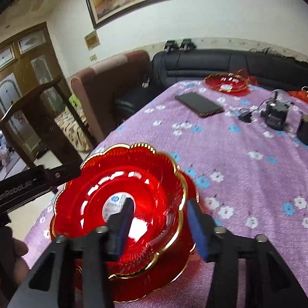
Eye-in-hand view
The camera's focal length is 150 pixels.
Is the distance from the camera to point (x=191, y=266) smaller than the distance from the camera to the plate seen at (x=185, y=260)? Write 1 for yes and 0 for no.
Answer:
0
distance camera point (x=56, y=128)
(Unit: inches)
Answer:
Close to 23.2 inches.
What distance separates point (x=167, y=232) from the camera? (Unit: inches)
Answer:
It's roughly 4.0 inches from the lens.
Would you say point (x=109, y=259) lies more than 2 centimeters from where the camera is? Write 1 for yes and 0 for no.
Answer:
1
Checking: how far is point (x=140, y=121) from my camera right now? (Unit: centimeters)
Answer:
It's 36.2 centimeters away.
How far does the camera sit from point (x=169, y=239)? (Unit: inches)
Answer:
Close to 3.7 inches.
